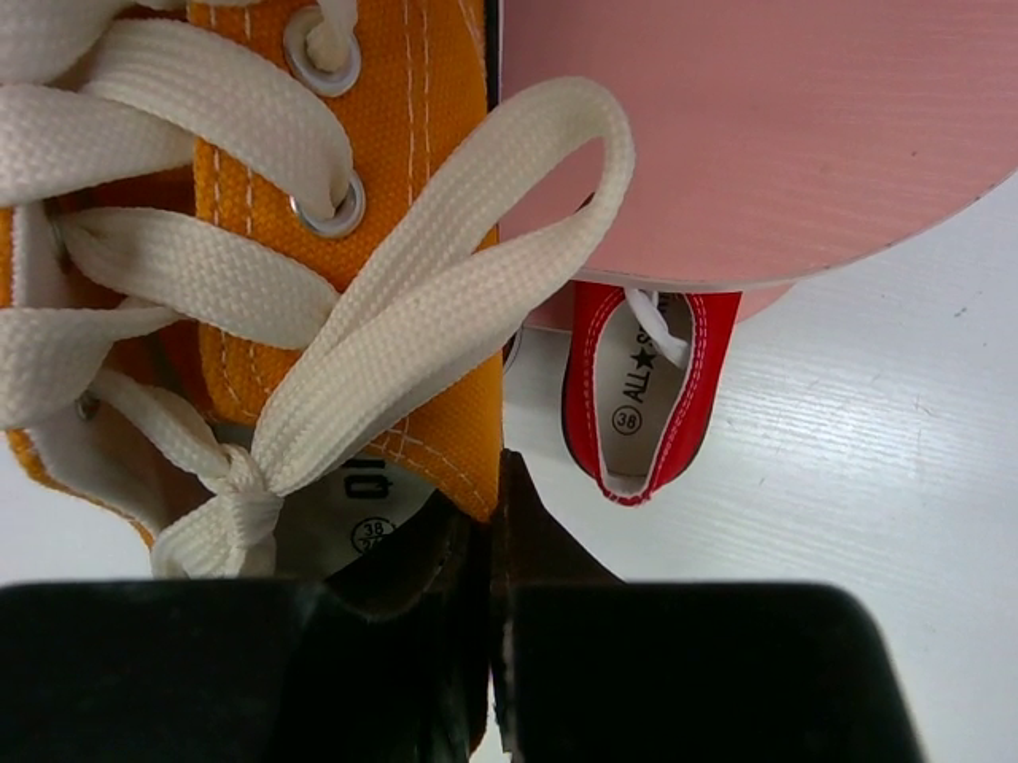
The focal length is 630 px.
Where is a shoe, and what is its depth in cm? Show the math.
Pixel: (644, 350)
Opposite edges: (563, 384), (712, 403)
Apparent span = sqrt((712 - 563)**2 + (403 - 384)**2) = 150 px
True span ~ 5.9 cm
Depth = focal length * true span / apparent span = 630 * 5.9 / 150 = 24.8 cm
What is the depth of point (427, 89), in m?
0.086
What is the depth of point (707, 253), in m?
0.137
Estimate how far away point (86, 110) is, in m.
0.070
